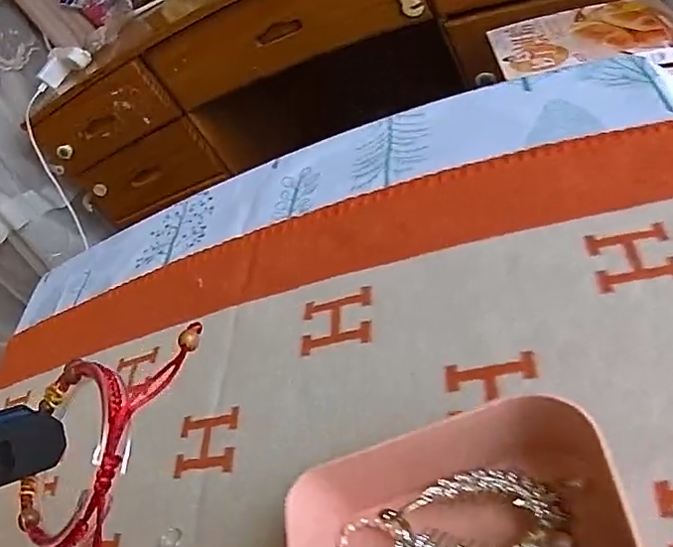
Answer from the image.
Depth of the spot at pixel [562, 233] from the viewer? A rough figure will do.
33cm
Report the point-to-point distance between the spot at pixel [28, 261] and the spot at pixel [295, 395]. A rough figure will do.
121cm
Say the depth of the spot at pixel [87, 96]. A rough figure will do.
110cm
